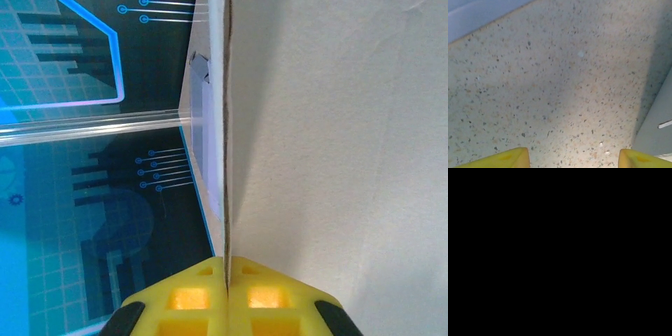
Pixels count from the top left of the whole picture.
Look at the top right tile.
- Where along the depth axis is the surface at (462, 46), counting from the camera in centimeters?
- 21.0 centimeters
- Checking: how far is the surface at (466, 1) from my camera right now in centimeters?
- 21.7 centimeters
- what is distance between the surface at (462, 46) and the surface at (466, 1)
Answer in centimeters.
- 5.2 centimeters
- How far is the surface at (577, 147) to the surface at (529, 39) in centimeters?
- 13.5 centimeters
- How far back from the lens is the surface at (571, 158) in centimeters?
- 18.9 centimeters
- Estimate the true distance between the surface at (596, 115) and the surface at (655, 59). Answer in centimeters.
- 12.4 centimeters
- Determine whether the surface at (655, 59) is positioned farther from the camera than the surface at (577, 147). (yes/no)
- yes
